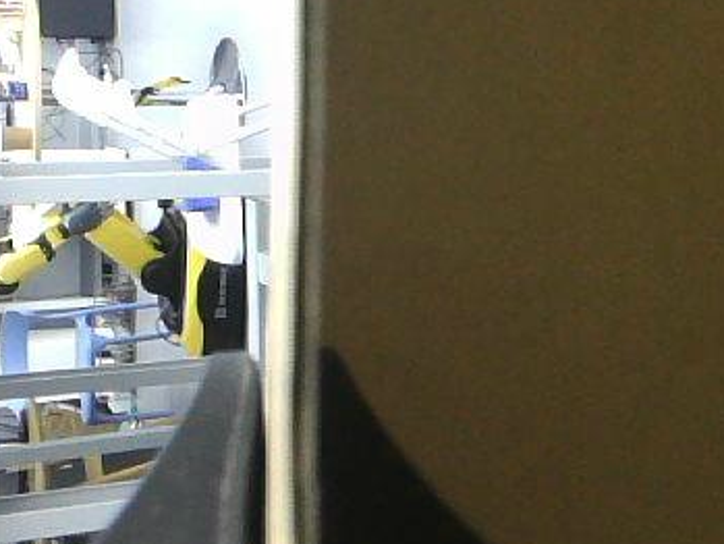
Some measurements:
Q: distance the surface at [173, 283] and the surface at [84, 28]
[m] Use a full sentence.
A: distance from the surface at [173, 283] to the surface at [84, 28] is roughly 2.43 m
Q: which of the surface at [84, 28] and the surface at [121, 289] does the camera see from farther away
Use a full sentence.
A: Given the surface at [84, 28] and the surface at [121, 289], the farther one from the lens is the surface at [84, 28].
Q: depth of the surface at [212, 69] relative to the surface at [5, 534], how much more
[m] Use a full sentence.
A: With the surface at [5, 534] set to zero depth, the surface at [212, 69] sits at 2.42 m.
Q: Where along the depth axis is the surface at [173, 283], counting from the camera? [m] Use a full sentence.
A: The camera is separated from the surface at [173, 283] by 3.31 m.
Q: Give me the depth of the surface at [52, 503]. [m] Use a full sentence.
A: The estimated depth of the surface at [52, 503] from the camera is 1.81 m.
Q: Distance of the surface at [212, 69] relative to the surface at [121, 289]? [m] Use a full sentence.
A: The distance from the surface at [121, 289] to the surface at [212, 69] is 1.00 m.
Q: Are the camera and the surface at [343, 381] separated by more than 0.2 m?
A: No.
